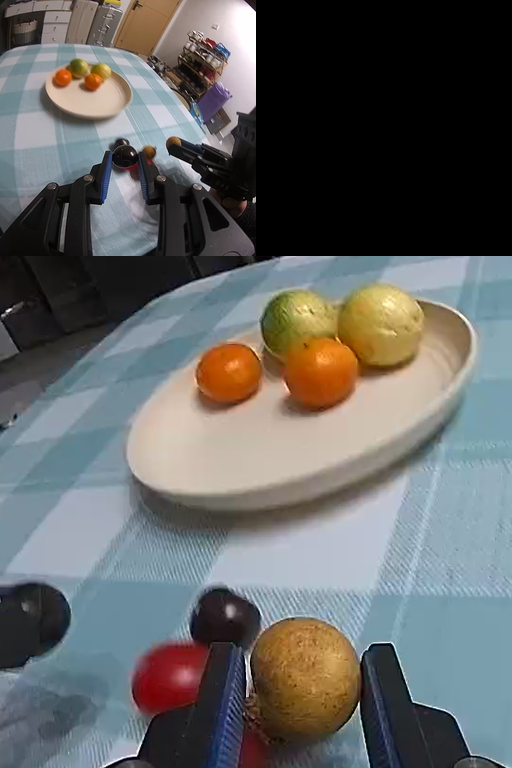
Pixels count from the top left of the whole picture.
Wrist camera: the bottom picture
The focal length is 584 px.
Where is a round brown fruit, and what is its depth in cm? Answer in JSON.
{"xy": [306, 692], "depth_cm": 11.9}
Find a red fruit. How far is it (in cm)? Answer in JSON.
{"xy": [170, 678], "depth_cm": 18.3}
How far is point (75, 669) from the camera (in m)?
0.236
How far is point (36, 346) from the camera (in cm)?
288.2
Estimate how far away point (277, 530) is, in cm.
26.1
